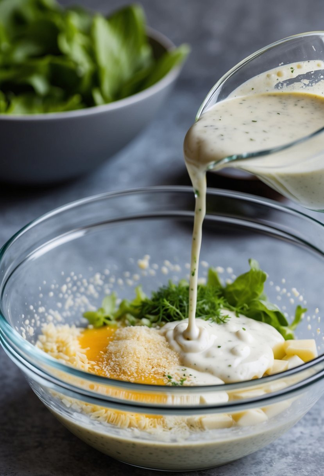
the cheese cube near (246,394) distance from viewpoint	50.8 cm
